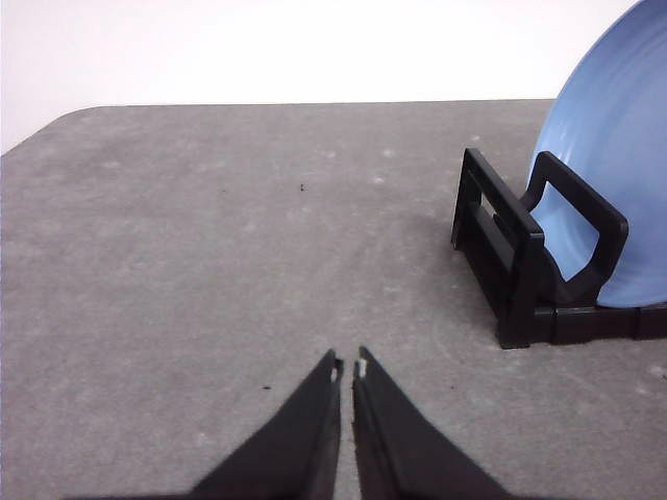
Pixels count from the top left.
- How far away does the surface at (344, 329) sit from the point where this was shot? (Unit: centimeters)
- The distance from the camera to the surface at (344, 329) is 29.7 centimetres.
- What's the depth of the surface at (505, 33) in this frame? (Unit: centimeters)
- The picture puts the surface at (505, 33) at a depth of 66.0 centimetres.
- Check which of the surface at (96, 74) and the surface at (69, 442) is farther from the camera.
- As for the surface at (96, 74) and the surface at (69, 442), the farther away is the surface at (96, 74).
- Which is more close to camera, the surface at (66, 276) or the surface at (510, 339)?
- The surface at (66, 276) and the surface at (510, 339) differ in depth, and the closer of them is the surface at (510, 339).
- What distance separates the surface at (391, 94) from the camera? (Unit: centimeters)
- The estimated depth of the surface at (391, 94) from the camera is 70.1 centimetres.
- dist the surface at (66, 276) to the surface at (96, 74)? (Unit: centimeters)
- The surface at (66, 276) and the surface at (96, 74) are 45.3 centimetres apart.
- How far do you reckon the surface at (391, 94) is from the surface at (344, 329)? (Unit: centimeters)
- From the surface at (391, 94) to the surface at (344, 329) it is 49.6 centimetres.
